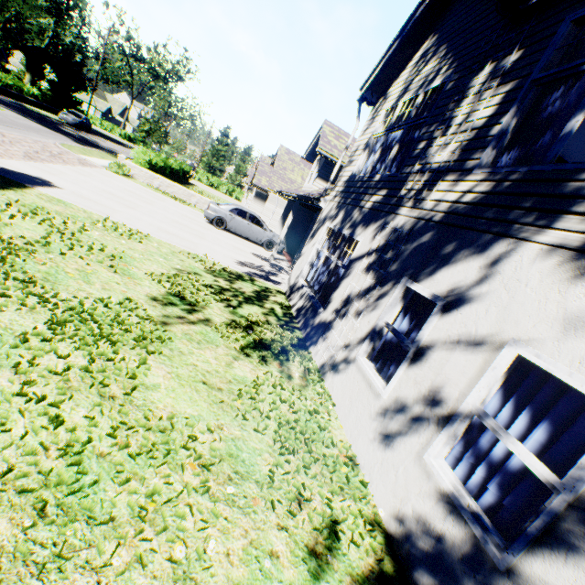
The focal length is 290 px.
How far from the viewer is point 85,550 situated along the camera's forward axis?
2066 millimetres

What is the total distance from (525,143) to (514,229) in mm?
1637

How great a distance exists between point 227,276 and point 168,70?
242 ft

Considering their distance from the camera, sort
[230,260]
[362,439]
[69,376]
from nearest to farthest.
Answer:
[69,376] → [362,439] → [230,260]

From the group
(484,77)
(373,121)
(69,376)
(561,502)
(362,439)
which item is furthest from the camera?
(373,121)

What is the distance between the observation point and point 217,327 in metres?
5.79

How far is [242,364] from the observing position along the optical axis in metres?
5.10

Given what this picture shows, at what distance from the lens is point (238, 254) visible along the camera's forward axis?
12.8 meters

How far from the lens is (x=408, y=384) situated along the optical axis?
386 centimetres

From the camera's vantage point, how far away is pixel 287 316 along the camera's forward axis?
8423 millimetres

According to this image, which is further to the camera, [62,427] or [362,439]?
[362,439]

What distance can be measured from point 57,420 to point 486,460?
4.19 metres

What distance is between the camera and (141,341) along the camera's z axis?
4.39m

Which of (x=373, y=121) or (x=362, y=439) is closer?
(x=362, y=439)

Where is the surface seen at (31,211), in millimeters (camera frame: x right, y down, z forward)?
(-6070, -1898, 6823)

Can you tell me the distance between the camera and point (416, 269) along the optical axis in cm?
457

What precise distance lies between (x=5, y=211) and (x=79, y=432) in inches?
241

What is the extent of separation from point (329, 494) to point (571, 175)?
4317 millimetres

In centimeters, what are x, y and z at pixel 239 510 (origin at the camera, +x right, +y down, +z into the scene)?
(-51, 208, 281)

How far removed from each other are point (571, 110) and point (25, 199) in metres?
10.9

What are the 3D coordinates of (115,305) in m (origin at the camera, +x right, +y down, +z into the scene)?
(-2.99, 0.22, 4.97)

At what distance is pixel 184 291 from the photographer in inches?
264

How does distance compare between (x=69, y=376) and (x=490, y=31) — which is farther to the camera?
(x=490, y=31)
